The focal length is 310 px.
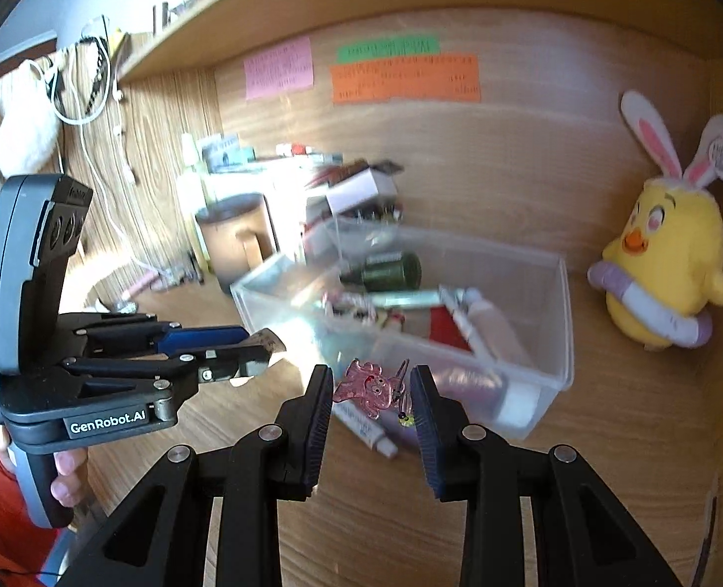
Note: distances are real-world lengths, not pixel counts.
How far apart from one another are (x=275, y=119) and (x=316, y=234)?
275mm

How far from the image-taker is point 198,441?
204 mm

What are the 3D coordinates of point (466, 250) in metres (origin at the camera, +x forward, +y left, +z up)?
(0.290, -0.104, 0.043)

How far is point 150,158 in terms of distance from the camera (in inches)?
15.08

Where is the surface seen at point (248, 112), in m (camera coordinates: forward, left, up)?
(0.453, 0.204, 0.325)

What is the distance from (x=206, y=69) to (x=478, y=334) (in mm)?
620

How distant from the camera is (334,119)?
15.80 inches

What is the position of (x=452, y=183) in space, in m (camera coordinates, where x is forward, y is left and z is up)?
(0.378, -0.120, 0.147)

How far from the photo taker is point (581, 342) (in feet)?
0.814

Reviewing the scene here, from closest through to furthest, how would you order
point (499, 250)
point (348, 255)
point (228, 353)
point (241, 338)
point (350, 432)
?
point (228, 353), point (241, 338), point (350, 432), point (499, 250), point (348, 255)

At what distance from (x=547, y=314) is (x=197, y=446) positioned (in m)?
0.332

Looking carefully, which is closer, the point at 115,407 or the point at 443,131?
the point at 115,407

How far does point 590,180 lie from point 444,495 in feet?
1.268

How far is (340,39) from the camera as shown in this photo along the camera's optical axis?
0.320 meters

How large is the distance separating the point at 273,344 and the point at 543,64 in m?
0.397

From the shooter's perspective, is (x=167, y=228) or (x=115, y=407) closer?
(x=115, y=407)

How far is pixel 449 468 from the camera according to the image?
6.8cm

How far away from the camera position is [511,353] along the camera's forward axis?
0.201m

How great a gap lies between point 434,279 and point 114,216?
47.9 cm

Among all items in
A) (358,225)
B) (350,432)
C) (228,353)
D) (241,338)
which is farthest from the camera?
(358,225)

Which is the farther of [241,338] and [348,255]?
[348,255]

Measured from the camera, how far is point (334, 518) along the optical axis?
0.154 metres

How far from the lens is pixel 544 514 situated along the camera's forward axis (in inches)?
2.08
